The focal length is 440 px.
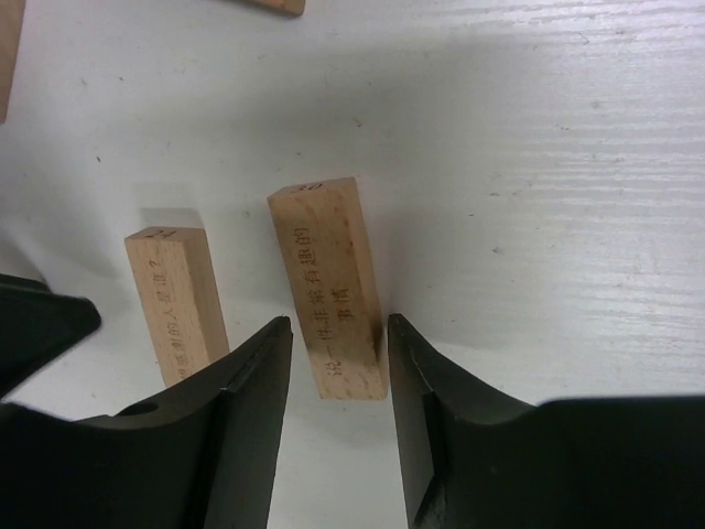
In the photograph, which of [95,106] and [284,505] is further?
[284,505]

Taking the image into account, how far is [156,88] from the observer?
0.139 metres

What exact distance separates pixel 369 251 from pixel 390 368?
0.038 metres

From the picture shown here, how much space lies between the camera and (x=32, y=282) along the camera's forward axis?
187 millimetres

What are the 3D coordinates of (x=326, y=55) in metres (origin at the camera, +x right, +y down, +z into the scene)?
(-0.008, -0.060, 0.122)

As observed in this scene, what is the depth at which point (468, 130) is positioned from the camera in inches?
4.75

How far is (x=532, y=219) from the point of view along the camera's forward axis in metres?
0.126

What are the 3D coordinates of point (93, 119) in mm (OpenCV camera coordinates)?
(-91, -52, 150)

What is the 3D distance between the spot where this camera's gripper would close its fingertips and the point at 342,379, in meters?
0.019

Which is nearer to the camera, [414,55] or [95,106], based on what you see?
[414,55]

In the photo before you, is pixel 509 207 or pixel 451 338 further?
pixel 451 338

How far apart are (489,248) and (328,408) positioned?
0.092 metres

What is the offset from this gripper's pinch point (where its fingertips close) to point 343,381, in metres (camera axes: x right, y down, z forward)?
(0.001, 0.020, 0.002)

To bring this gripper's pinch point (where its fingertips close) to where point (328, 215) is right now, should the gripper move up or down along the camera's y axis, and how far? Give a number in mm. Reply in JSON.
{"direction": "up", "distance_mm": 34}

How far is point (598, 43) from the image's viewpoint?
4.14 inches

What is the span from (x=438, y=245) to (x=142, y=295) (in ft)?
0.354

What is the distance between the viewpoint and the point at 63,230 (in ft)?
0.573

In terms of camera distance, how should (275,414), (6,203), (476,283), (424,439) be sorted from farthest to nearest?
(6,203) > (476,283) > (275,414) > (424,439)

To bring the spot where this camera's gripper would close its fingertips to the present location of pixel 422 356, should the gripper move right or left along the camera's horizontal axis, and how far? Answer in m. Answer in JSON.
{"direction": "right", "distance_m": 0.021}

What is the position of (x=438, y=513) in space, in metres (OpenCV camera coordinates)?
(0.013, 0.039, 0.069)

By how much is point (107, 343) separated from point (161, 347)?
47 mm

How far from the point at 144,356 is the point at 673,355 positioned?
0.200 m

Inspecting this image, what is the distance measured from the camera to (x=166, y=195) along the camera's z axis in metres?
0.155

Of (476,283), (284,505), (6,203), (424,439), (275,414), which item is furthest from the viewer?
(284,505)

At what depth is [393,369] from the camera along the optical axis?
123mm

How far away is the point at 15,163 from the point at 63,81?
0.044 m

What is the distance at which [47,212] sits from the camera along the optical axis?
0.173 meters
